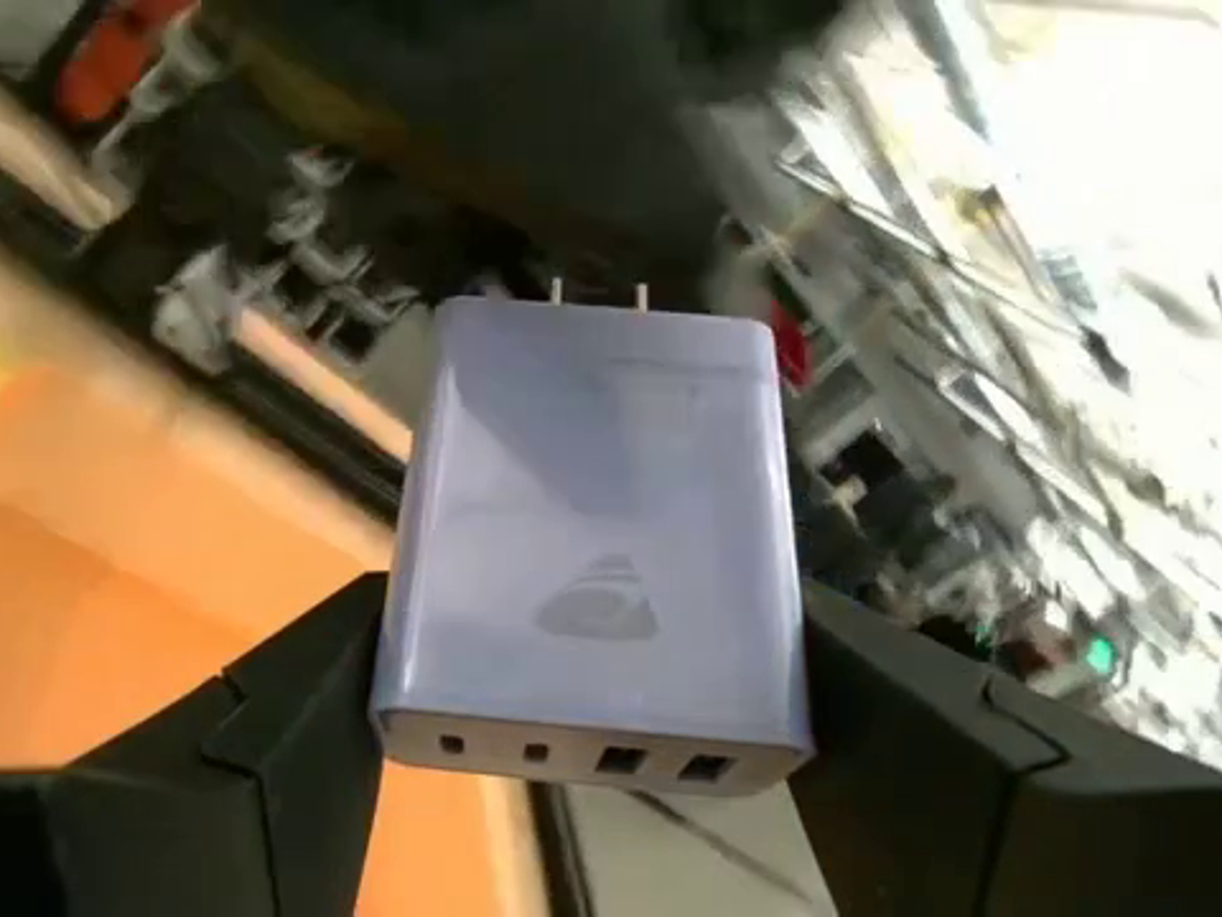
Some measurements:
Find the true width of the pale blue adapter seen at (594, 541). 4.5 cm
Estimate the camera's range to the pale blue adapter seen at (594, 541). 9.4 cm
